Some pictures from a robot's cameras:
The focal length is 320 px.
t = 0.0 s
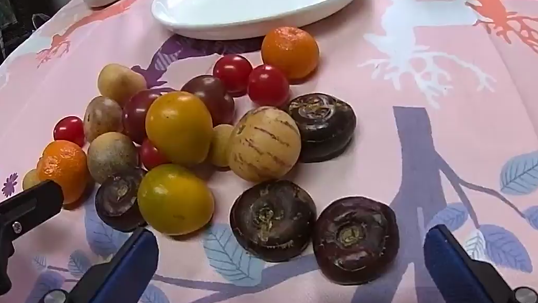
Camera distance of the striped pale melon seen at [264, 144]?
Somewhere near 155 millimetres.
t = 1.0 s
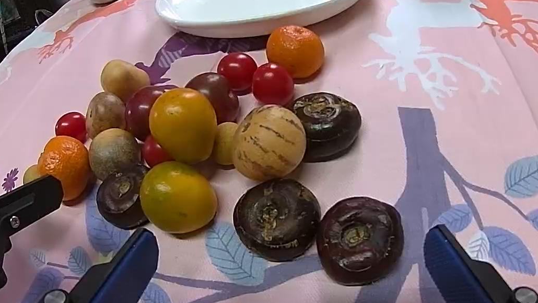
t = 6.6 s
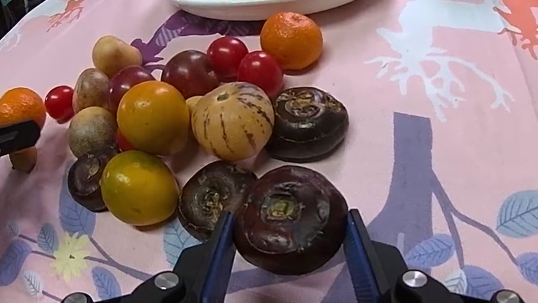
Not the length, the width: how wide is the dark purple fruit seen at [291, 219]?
About 39 millimetres.
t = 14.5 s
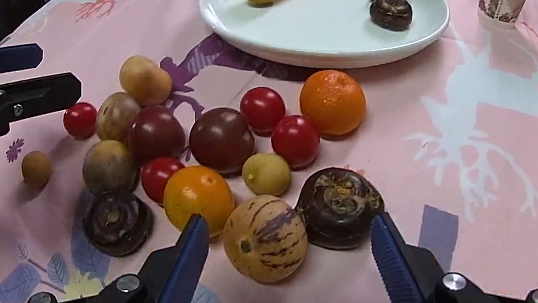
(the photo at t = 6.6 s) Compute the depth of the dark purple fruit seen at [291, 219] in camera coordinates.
The dark purple fruit seen at [291, 219] sits about 107 millimetres away.
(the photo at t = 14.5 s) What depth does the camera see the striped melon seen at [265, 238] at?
The striped melon seen at [265, 238] sits about 135 millimetres away.
